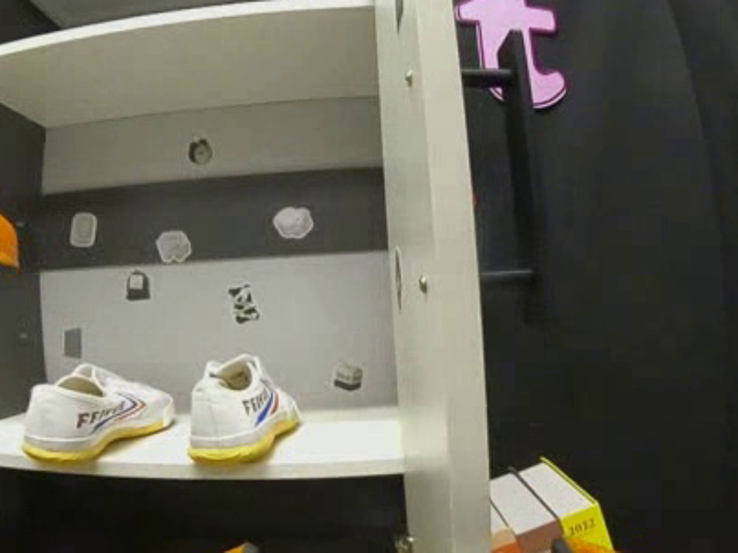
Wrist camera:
depth at the spot at column 665, row 240:
91 centimeters.
Euclidean distance the spot at column 572, row 326 to the spot at column 645, row 132:
42 centimeters.
camera range gap the spot at column 572, row 326 over the spot at column 105, row 79:
28 centimeters.
viewer distance to the spot at column 358, row 321:
77 centimeters.
the spot at column 105, row 79–the spot at column 665, row 240 distance:
90 centimeters.
